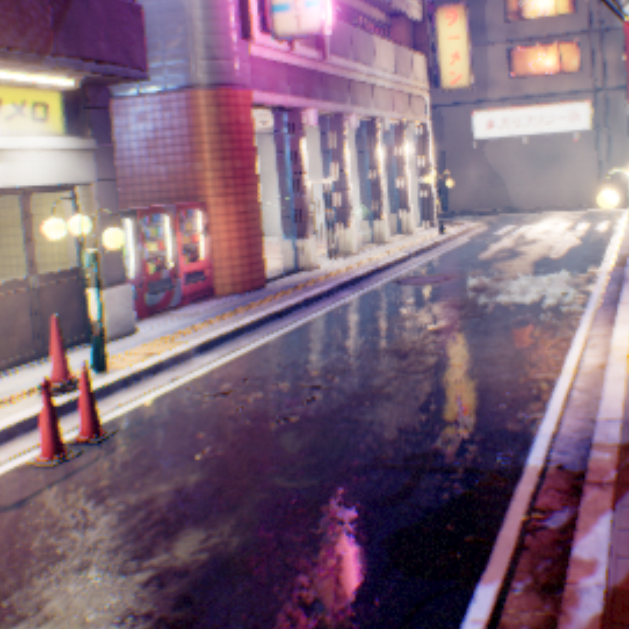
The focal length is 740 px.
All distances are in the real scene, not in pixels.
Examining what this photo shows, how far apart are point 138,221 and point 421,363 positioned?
261 inches

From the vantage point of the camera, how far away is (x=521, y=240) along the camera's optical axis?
24.1 meters

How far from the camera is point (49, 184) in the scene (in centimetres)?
1154

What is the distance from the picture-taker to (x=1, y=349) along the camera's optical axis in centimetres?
1126

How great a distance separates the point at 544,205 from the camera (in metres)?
37.3

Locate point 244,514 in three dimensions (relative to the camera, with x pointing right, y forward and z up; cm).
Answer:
(-50, 643, -154)

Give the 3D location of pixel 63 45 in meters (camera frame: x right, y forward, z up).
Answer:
(-3.41, 10.40, 3.79)

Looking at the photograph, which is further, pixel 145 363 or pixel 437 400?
pixel 145 363

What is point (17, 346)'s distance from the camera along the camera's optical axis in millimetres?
11511

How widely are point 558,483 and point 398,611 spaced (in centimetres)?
202

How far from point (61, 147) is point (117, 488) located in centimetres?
626

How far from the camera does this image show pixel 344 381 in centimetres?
984

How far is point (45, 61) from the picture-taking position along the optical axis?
10.2 metres

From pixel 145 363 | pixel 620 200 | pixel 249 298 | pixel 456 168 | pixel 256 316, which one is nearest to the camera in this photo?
pixel 145 363

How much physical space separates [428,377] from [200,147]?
346 inches

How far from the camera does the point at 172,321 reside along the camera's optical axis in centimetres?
1421

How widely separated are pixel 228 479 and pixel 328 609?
241 centimetres

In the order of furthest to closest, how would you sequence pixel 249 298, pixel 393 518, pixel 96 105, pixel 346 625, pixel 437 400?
pixel 249 298, pixel 96 105, pixel 437 400, pixel 393 518, pixel 346 625

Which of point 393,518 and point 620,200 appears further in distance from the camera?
point 620,200

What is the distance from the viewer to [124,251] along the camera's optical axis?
43.1 feet

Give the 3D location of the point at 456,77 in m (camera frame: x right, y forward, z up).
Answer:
(5.66, 27.99, 9.47)

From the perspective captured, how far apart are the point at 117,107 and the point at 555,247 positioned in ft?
41.7

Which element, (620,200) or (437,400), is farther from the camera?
(620,200)
